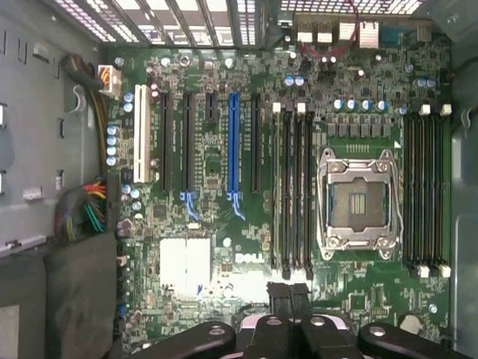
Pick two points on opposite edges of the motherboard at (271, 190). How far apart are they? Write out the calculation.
Actual size: about 30.6 cm
Edge pixels: (121, 196), (449, 183)
Size in the image = sqrt((449 - 121)^2 + (196 - 183)^2) = 328 px
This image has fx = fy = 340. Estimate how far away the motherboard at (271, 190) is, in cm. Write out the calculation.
Distance from the camera = focal length * actual size / size in the image = 340 * 30.6 / 328 = 31.7 cm
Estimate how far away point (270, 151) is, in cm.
32.2
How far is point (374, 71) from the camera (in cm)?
32.8
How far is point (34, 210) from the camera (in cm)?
22.4
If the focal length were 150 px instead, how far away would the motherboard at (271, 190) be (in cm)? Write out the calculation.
Distance from the camera = focal length * actual size / size in the image = 150 * 30.6 / 328 = 14.0 cm
